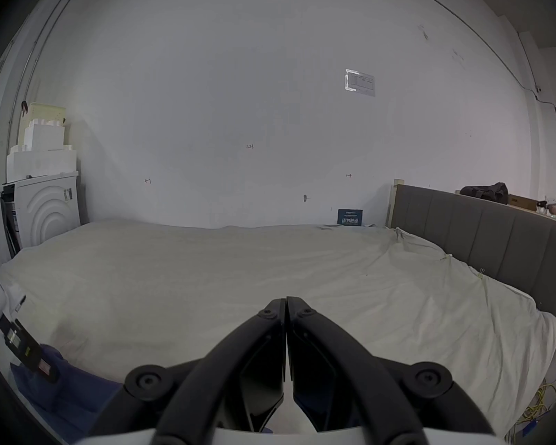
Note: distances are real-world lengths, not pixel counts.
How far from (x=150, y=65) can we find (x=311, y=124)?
1.161 metres

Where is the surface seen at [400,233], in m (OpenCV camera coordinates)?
(0.664, 0.066, 0.933)

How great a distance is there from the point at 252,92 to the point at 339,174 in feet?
2.353

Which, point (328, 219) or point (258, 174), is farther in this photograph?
point (328, 219)

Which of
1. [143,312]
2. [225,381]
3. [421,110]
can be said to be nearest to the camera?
[225,381]

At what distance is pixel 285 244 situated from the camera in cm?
86.3

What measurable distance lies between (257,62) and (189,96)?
0.456m

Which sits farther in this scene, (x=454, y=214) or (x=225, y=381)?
(x=454, y=214)

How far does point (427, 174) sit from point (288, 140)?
1110mm

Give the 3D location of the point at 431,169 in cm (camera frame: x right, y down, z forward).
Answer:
(119.3, -40.7, 118.9)

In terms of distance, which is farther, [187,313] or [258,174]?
[258,174]

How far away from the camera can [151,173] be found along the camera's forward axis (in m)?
1.035

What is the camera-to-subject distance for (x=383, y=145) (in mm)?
1118

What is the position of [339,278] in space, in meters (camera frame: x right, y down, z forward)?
(0.193, 0.179, 0.588)

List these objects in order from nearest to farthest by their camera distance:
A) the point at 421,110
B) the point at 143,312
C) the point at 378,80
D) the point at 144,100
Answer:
the point at 143,312 < the point at 144,100 < the point at 378,80 < the point at 421,110

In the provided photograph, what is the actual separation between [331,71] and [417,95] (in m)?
0.722

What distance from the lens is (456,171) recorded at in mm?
1214

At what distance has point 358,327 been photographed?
38.6 centimetres

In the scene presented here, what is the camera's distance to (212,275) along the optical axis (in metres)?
0.580

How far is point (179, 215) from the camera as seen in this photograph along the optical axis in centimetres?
111.6

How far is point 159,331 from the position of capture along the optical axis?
0.334m

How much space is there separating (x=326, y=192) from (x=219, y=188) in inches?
25.35

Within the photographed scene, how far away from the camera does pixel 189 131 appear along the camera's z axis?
39.22 inches
